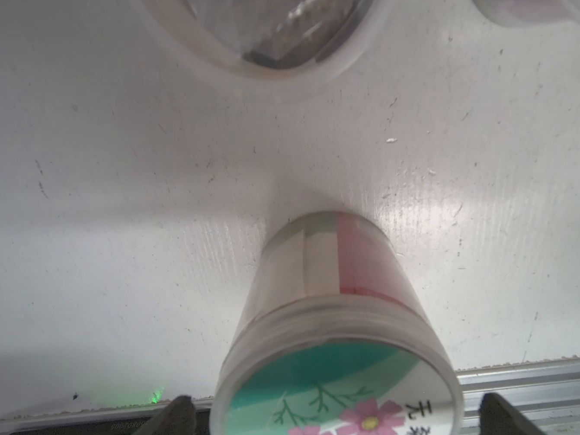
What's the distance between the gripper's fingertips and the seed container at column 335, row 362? 2.1 cm
